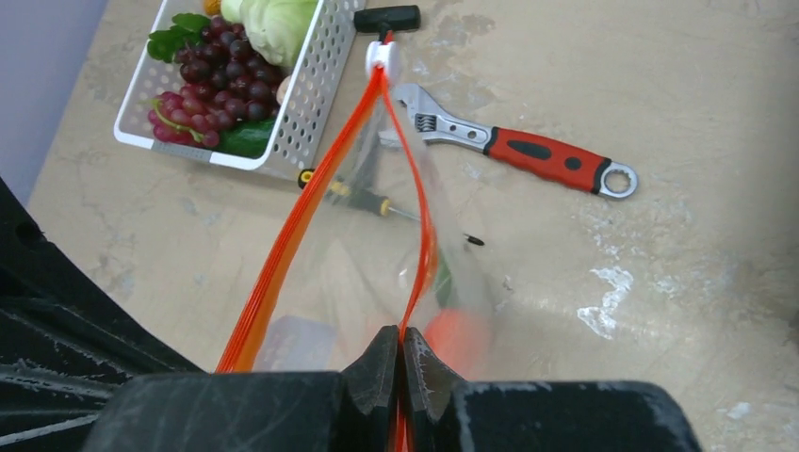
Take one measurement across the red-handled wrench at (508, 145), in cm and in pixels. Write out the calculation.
Actual size ≈ 22.5 cm
Endpoints: (405, 106), (630, 193)
Size in pixels = √((630 − 405)² + (193 − 106)²) = 241 px
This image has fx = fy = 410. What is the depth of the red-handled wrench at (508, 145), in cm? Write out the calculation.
Depth = focal length × actual size ÷ size in pixels = 410 × 22.5 ÷ 241 = 38.3 cm
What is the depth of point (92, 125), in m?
0.57
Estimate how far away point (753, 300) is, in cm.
31.1
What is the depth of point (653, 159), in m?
0.35
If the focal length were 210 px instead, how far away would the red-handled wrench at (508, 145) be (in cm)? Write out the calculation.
Depth = focal length × actual size ÷ size in pixels = 210 × 22.5 ÷ 241 = 19.6 cm
